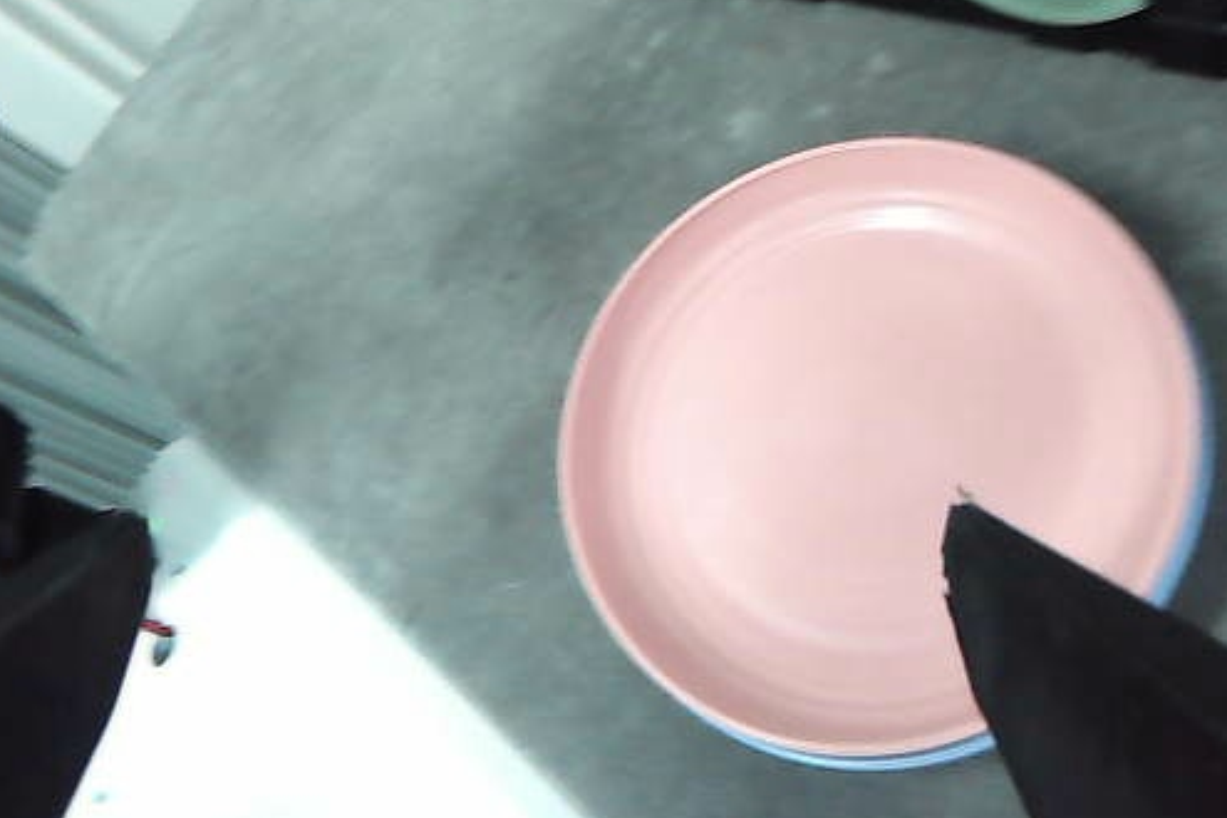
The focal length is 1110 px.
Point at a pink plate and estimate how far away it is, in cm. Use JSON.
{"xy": [883, 330], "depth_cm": 38.8}
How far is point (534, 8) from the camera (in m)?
0.618
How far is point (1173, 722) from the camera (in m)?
0.083
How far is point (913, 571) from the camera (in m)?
0.343
